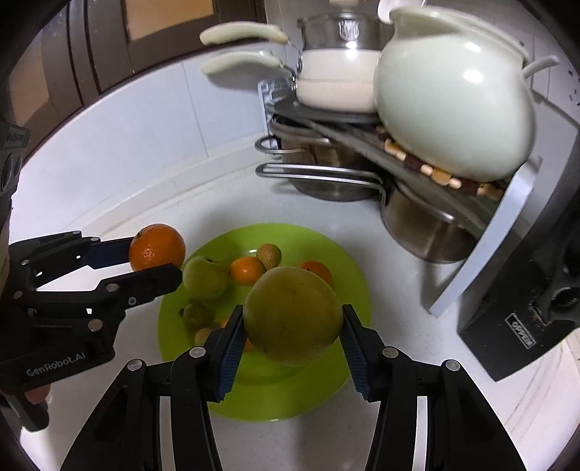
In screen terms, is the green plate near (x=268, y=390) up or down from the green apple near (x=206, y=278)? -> Down
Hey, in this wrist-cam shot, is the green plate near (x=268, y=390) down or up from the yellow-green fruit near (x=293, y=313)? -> Down
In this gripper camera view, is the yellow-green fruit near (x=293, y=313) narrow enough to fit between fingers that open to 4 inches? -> Yes
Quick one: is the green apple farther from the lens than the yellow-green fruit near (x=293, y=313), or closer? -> Farther
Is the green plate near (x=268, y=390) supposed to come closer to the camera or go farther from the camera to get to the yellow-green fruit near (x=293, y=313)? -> Closer
